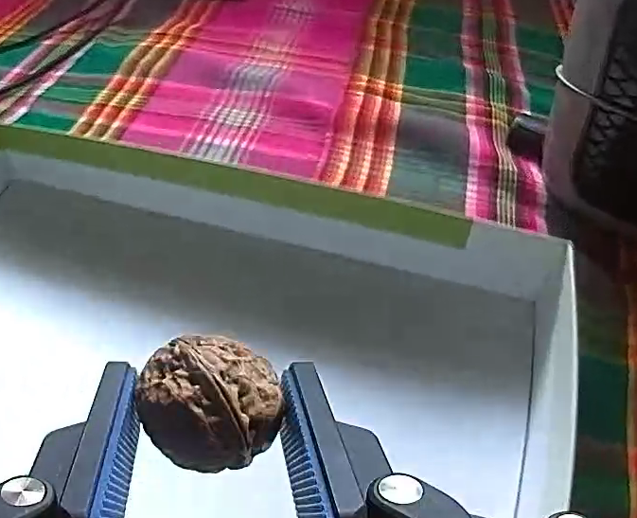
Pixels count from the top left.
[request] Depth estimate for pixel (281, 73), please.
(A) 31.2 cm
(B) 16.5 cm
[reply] (A)
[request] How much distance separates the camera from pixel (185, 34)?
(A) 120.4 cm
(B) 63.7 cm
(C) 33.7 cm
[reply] (C)
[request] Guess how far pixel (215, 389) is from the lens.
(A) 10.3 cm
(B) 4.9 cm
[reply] (A)
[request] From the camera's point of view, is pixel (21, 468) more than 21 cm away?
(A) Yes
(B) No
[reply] (B)
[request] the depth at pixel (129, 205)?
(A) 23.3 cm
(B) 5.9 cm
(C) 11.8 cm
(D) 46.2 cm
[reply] (A)
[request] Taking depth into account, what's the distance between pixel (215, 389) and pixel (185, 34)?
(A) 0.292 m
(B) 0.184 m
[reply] (A)
